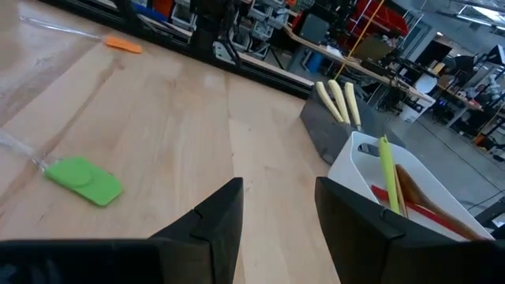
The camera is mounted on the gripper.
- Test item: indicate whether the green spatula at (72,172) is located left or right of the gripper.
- left
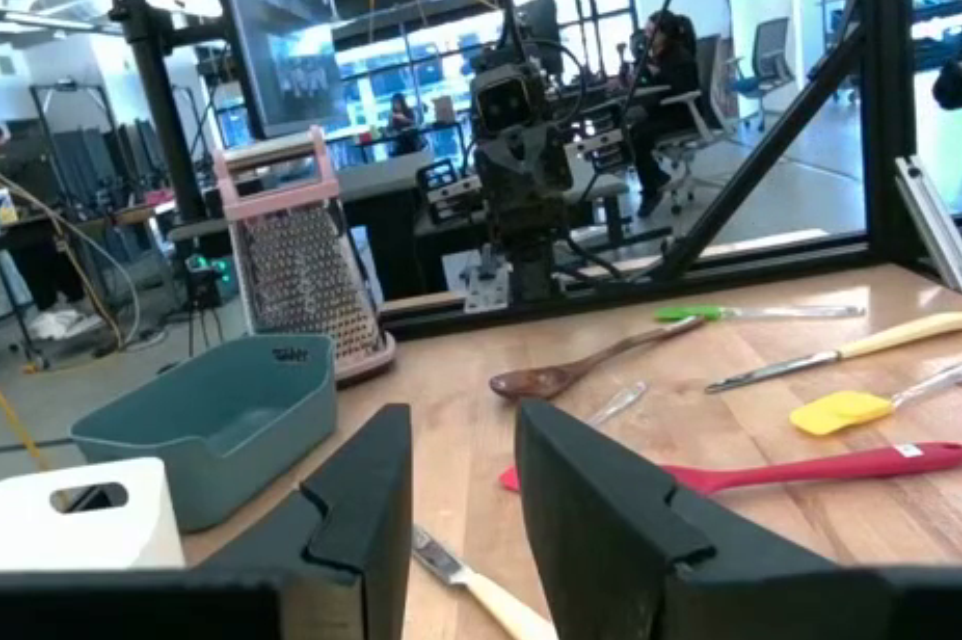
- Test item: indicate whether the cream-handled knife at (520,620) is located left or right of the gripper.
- right
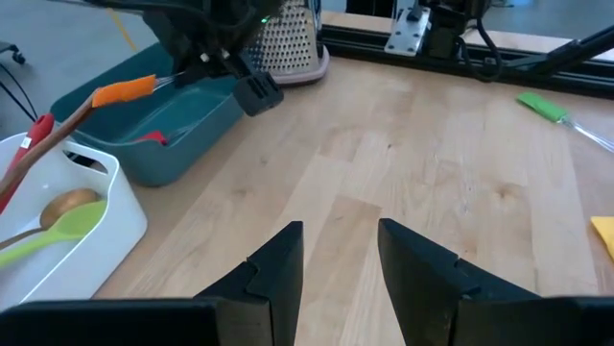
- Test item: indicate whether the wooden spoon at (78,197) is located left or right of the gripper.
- left
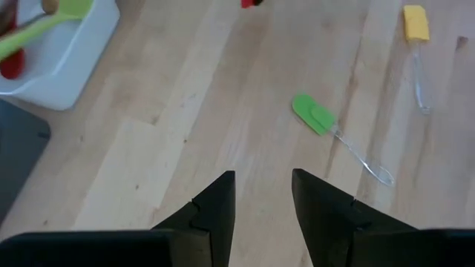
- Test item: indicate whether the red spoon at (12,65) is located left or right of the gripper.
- left
